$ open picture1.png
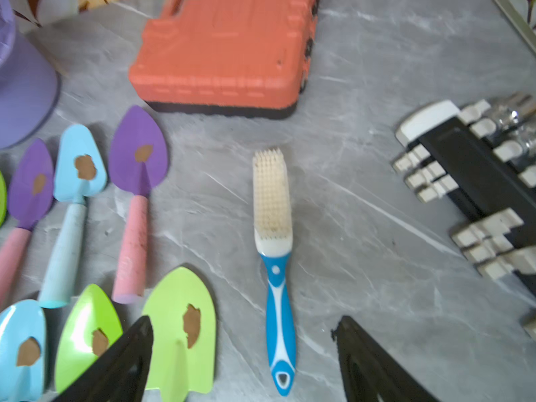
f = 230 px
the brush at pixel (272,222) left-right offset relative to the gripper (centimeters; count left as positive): -2.5
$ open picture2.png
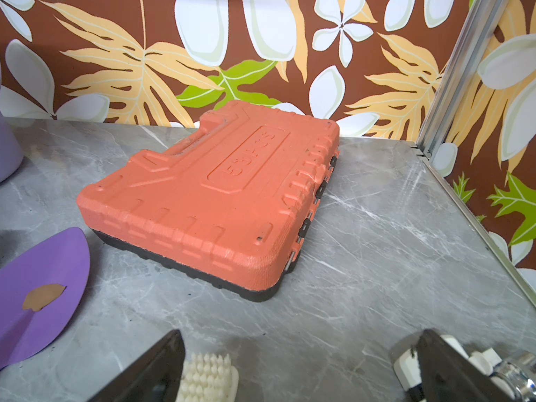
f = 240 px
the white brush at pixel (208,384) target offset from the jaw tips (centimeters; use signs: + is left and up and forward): [+5.4, -6.0, +1.8]
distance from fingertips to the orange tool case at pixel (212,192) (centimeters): 15.8
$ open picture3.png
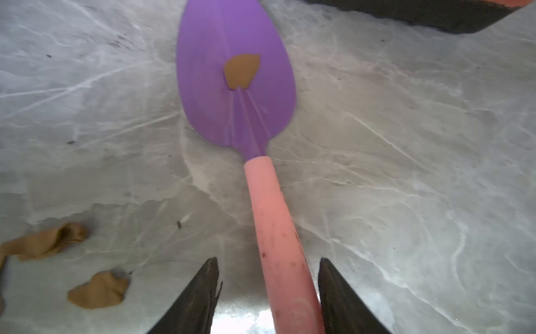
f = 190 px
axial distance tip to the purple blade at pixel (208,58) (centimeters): 7.7
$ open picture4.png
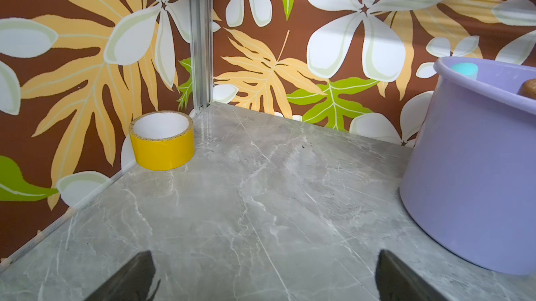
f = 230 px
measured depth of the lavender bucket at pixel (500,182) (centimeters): 20.5
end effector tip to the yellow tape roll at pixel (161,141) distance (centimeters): 26.0
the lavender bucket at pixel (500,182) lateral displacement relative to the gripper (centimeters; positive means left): -21.6
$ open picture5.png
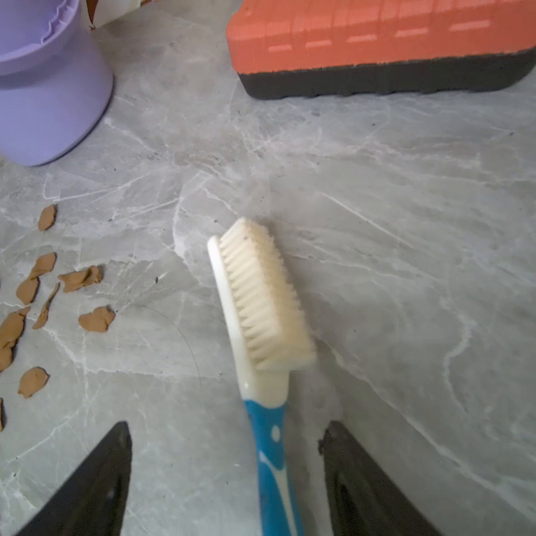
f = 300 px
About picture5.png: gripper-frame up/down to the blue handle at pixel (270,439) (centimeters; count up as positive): -3.5
